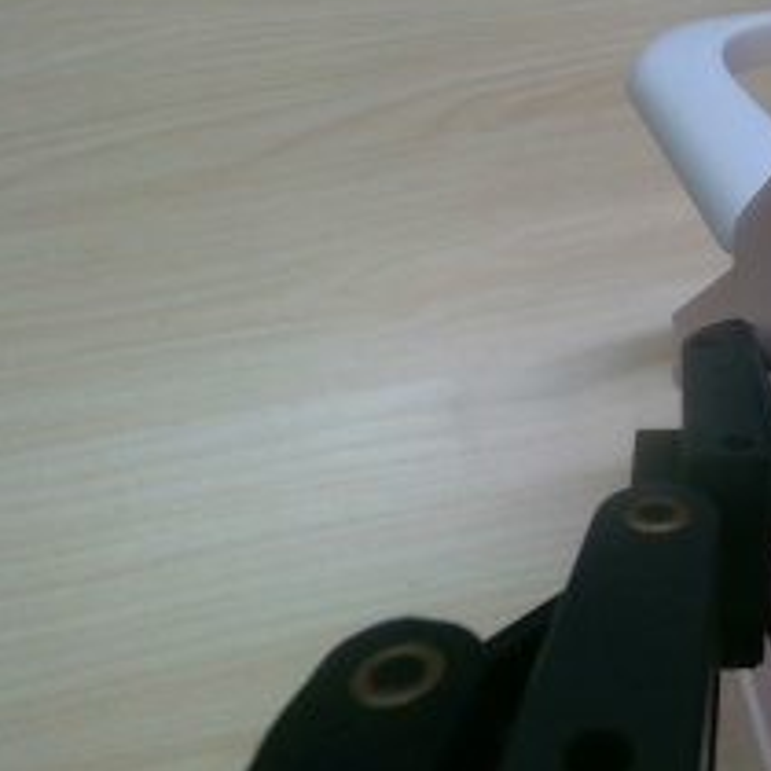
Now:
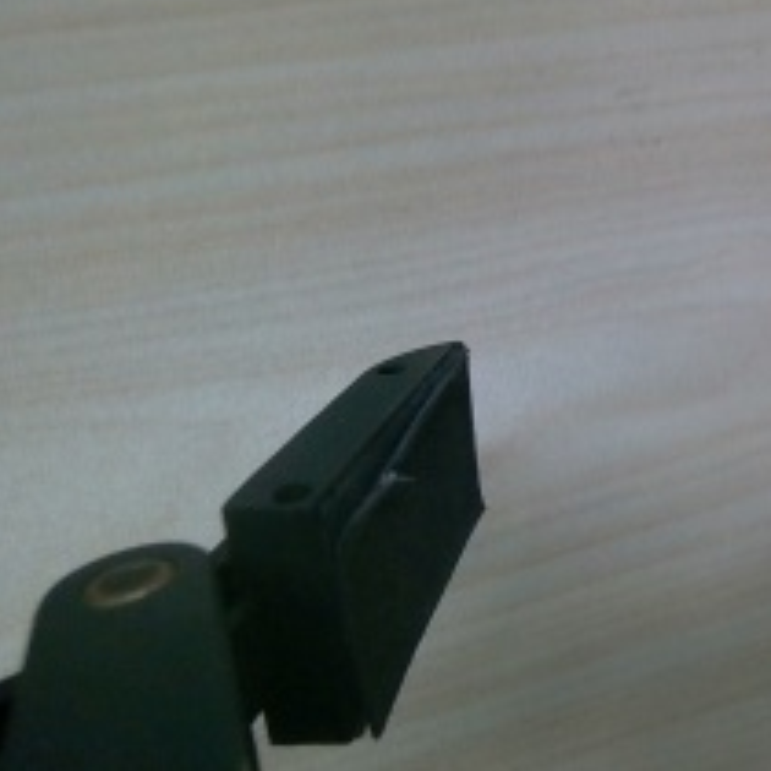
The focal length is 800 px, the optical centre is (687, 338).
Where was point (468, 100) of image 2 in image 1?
[323, 596]
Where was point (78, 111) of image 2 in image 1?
[135, 615]
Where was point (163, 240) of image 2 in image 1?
[172, 682]
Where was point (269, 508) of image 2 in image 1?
on the gripper
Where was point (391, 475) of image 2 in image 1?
on the gripper
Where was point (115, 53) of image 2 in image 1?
[152, 582]
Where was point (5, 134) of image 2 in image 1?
[102, 630]
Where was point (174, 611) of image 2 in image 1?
on the gripper
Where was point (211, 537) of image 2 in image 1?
out of view
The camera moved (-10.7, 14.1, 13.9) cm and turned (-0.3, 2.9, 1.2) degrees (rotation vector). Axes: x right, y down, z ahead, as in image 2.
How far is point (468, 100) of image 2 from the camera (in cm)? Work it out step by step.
In image 1: (323, 596)
Lens distortion: small
With the camera's turn undone = (323, 596) rotated by (0.3, -2.9, -1.2) degrees = (279, 606)
Shift in y = 606 − 100 = 506 px
Pixels from centre = 606 − 338 = 268 px
Depth = (focal length × move down − pixels from centre × move ahead) ÷ shift = (800 × 14.1 − 268 × 13.9) ÷ 506 = (11280 − 3725.2) ÷ 506 = 7554.8 ÷ 506 = 14.9 cm
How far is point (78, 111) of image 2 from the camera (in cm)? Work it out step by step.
In image 1: (135, 615)
Lens distortion: small
With the camera's turn undone = (135, 615) rotated by (0.3, -2.9, -1.2) degrees = (80, 633)
Shift in y = 633 − 111 = 522 px
Pixels from centre = 633 − 338 = 295 px
Depth = (focal length × move down − pixels from centre × move ahead) ÷ shift = (800 × 14.1 − 295 × 13.9) ÷ 522 = (11280 − 4100.5) ÷ 522 = 7179.5 ÷ 522 = 13.8 cm
